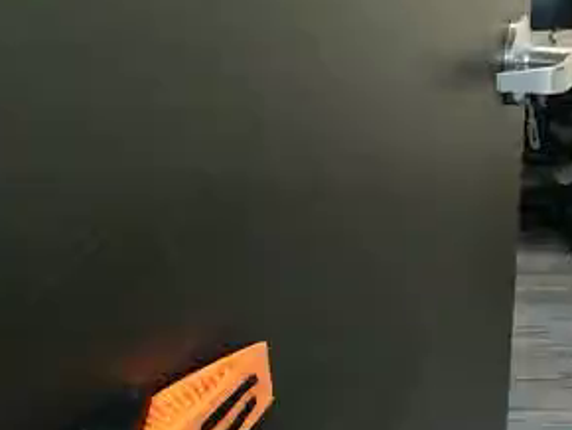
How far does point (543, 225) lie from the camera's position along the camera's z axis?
7.375ft

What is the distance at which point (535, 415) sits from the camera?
117.0cm

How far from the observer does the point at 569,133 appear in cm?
179.1

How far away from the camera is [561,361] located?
133.1cm
